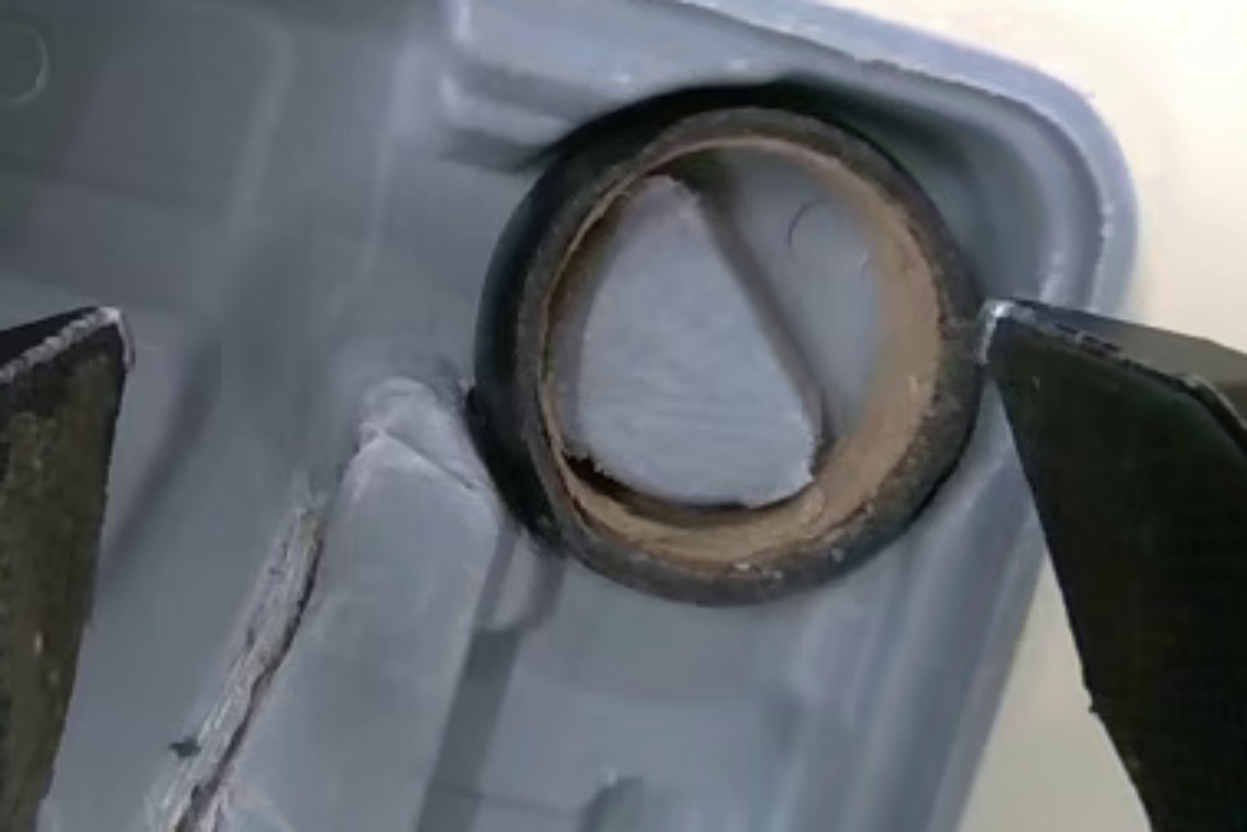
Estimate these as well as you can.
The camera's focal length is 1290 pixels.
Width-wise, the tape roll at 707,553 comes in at 0.042 m.
